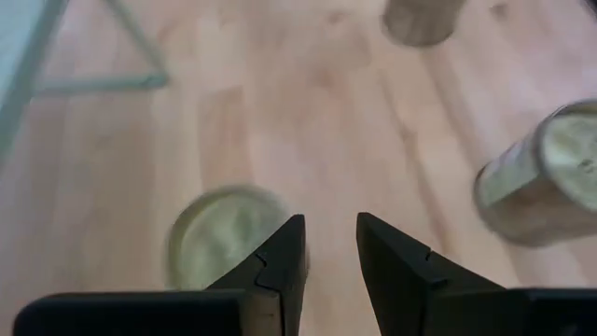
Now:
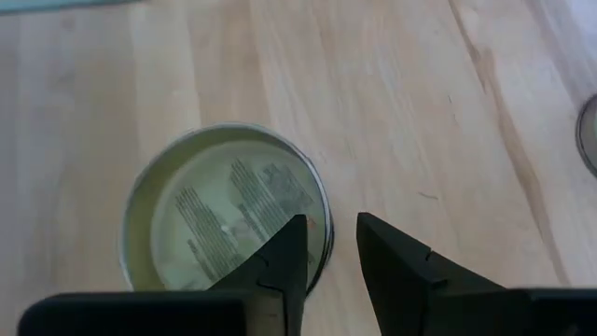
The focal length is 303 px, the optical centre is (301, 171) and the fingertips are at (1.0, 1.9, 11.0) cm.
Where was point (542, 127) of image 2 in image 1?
[450, 188]
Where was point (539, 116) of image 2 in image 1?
[448, 180]
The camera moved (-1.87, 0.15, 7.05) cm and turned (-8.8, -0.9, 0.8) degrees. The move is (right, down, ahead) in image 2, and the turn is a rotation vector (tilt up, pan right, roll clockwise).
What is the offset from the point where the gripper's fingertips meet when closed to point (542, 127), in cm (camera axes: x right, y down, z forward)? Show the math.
In image 1: (450, 188)
Lens distortion: small
With the camera's turn undone = (450, 188) rotated by (8.8, 0.9, -0.8) degrees = (456, 139)
Parallax in x = 456 - 542 = -86 px
Pixels from centre = 456 - 301 = 155 px
Depth = (focal length * move right - pixels from centre * move ahead) / parallax = (303 * (-1.87) - 155 * 7.05) / (-86) = (-566.61 - 1092.75) / (-86) = -1659.36 / (-86) = 19.3 cm
Right of the camera: about 15.6 cm
Down from the camera: about -2.8 cm
From the fingertips = (right, down, depth) - fingertips = (15.6, -2.8, 19.3) - (1.0, 1.9, 11.0) = (14.6, -4.7, 8.3) cm
Between the fingers? no
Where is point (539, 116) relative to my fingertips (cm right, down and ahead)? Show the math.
In image 1: (448, 180)
Lens distortion: small
With the camera's turn undone = (448, 180) rotated by (8.8, 0.9, -0.8) degrees = (455, 131)
Parallax in x = 455 - 539 = -84 px
Pixels from centre = 455 - 301 = 154 px
Depth = (focal length * move right - pixels from centre * move ahead) / parallax = (303 * (-1.87) - 154 * 7.05) / (-84) = (-566.61 - 1085.7) / (-84) = -1652.31 / (-84) = 19.7 cm
Right of the camera: about 15.7 cm
Down from the camera: about -3.6 cm
From the fingertips = (right, down, depth) - fingertips = (15.7, -3.6, 19.7) - (1.0, 1.9, 11.0) = (14.7, -5.5, 8.7) cm
Between the fingers? no
